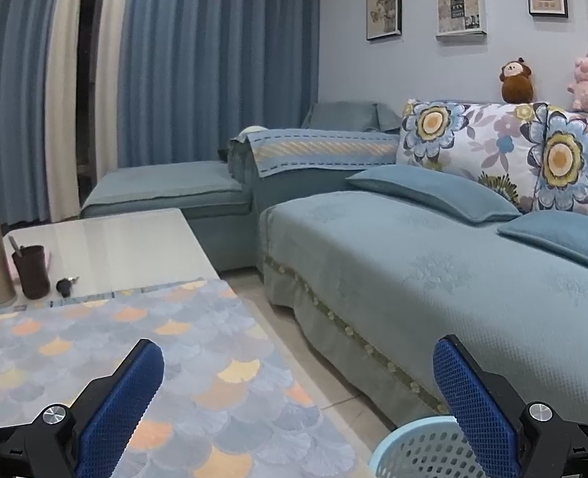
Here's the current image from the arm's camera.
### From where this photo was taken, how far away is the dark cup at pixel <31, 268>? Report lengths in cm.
Roughly 52.0 cm.

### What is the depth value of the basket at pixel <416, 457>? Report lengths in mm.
Roughly 484 mm.

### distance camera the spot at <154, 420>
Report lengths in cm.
Roughly 31.0 cm.

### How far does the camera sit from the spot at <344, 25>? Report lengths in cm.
Roughly 209.4 cm.

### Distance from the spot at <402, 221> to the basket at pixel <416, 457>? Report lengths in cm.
Roughly 61.6 cm.

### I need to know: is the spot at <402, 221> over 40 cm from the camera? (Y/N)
Y.

